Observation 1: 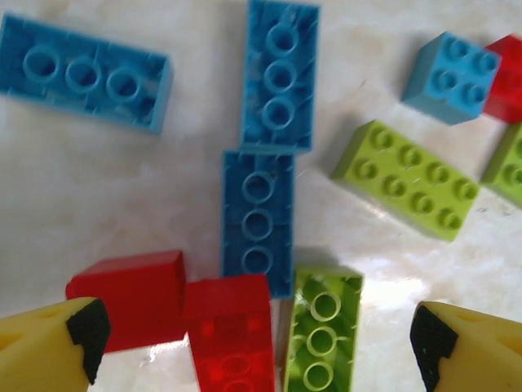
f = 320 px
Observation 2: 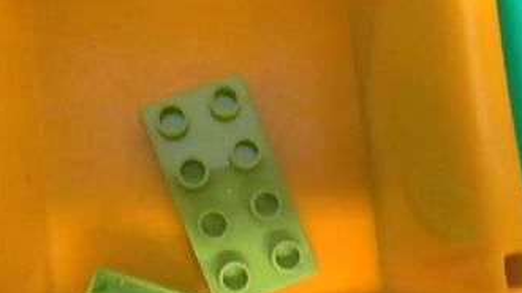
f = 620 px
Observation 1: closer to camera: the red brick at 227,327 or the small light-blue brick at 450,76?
That's the red brick.
